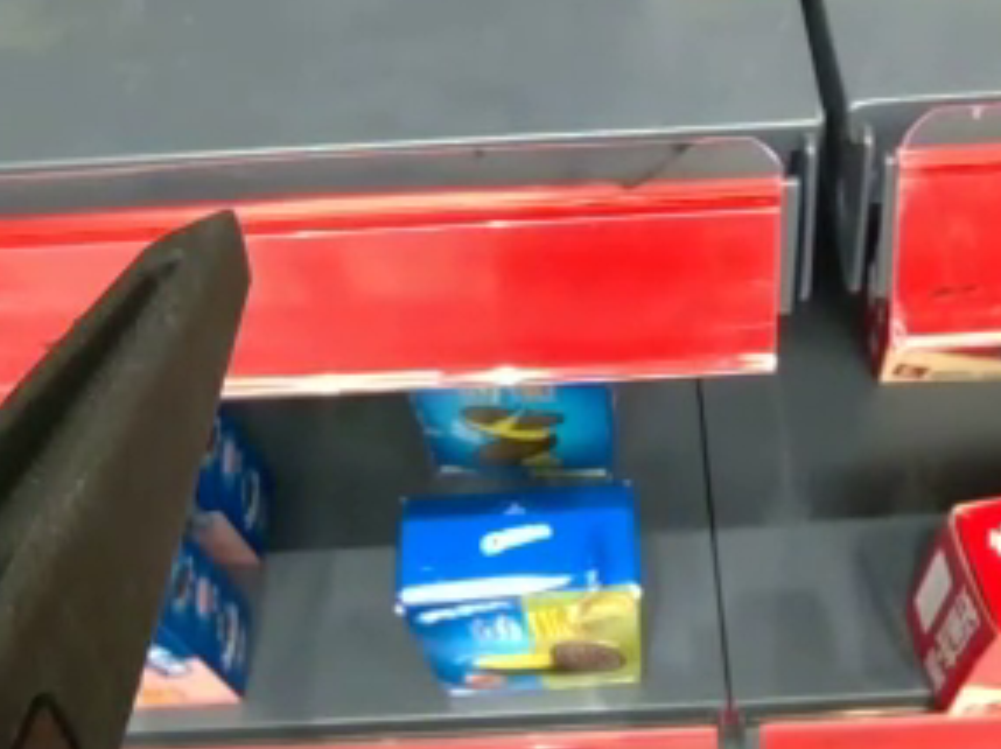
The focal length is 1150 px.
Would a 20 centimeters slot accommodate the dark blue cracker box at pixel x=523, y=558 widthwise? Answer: Yes.
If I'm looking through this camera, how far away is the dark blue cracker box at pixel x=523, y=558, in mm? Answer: 453 millimeters.
